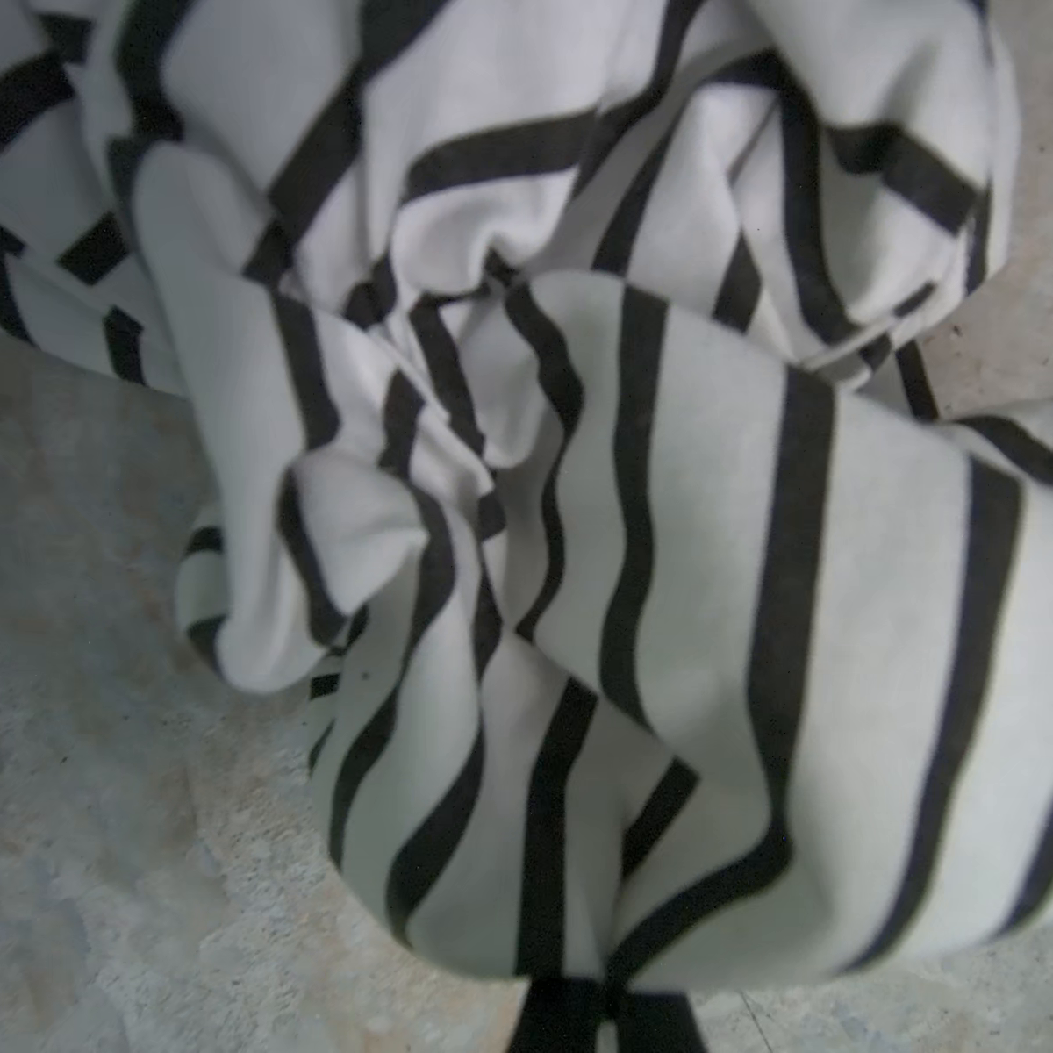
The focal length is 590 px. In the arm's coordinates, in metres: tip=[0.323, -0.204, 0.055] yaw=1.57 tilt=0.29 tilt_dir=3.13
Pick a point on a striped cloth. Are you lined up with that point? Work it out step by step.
Striped cloth: pixel (511, 239)
Going straight down, the gripper lands at: (590, 720)
Gap right in the image: about -0.012 m
Gap up in the image: about 0.092 m
Image right, in the arm's axes = (cos(yaw), sin(yaw)) = (cos(1.57), sin(1.57)) = (0.001, 1.000)
Image up, in the arm's axes = (-sin(yaw), cos(yaw)) = (-1.000, 0.001)
Move = gap right * image right + gap up * image up = -0.012 * (0.001, 1.000) + 0.092 * (-1.000, 0.001) = (-0.092, -0.012) m
Target = tip + move = (0.323, -0.204) + (-0.092, -0.012) = (0.231, -0.216) m
Length of the move = sqrt((-0.092)^2 + (-0.012)^2) = 0.093 m
Lined up (within 0.02 m)? 0.093 >= 0.02, so no
